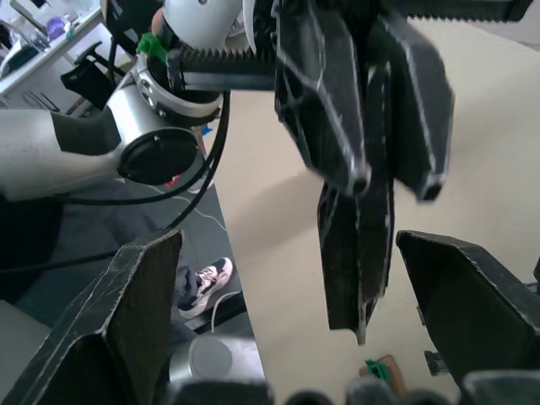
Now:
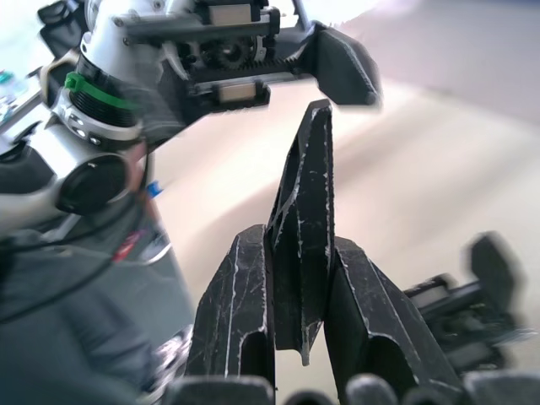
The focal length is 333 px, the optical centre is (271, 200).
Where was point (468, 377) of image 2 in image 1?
on the gripper
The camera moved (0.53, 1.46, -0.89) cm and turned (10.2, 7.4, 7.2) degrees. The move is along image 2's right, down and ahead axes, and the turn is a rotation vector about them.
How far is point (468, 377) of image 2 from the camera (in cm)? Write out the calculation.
In image 1: it moves with the camera, so can't triangulate
Estimated depth ≈ 5.0 cm
